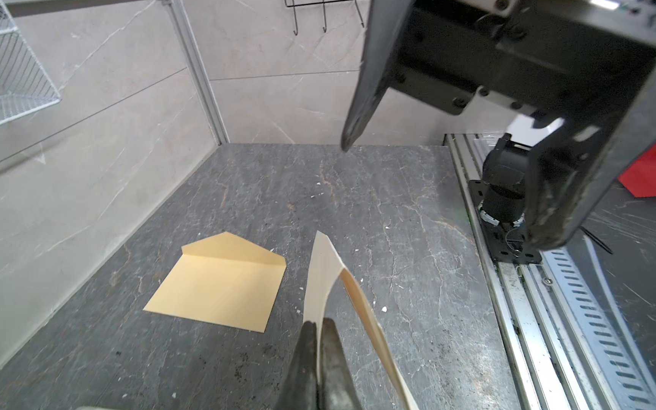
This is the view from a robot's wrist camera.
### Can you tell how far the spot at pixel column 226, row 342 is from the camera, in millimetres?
approximately 374 millimetres

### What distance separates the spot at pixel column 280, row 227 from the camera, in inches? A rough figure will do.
approximately 21 inches

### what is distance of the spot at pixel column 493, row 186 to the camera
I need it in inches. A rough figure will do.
approximately 18 inches

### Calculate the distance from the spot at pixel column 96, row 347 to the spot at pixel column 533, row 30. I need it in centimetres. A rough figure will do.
approximately 59 centimetres

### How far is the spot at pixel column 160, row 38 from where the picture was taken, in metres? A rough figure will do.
approximately 0.62 metres

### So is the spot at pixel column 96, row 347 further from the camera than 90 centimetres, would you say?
no

